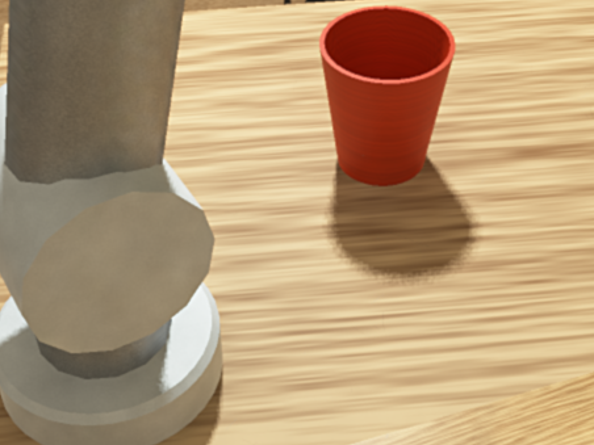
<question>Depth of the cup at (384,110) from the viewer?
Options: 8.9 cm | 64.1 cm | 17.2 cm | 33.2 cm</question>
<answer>64.1 cm</answer>
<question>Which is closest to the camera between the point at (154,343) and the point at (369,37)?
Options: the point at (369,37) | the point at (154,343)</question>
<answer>the point at (154,343)</answer>
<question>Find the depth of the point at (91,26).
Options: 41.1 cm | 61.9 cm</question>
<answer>41.1 cm</answer>
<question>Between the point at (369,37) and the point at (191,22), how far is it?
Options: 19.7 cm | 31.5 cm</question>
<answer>19.7 cm</answer>
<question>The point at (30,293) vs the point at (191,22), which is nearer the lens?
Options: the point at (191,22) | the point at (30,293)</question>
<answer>the point at (30,293)</answer>
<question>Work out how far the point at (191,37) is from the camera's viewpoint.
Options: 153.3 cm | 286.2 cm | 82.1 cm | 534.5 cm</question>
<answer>82.1 cm</answer>
